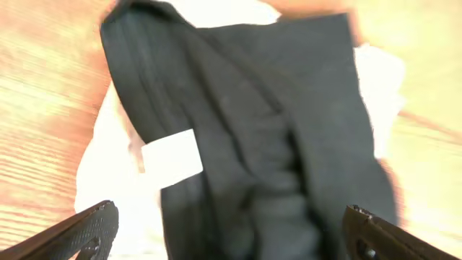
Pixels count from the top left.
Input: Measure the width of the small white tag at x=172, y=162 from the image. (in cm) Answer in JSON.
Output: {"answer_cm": 3.2}
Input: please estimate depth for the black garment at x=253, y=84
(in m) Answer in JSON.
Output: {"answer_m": 0.153}
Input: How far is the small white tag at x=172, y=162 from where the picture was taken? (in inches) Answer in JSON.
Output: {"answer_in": 5.5}
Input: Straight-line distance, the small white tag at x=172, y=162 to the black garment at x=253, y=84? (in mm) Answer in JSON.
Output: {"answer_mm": 71}
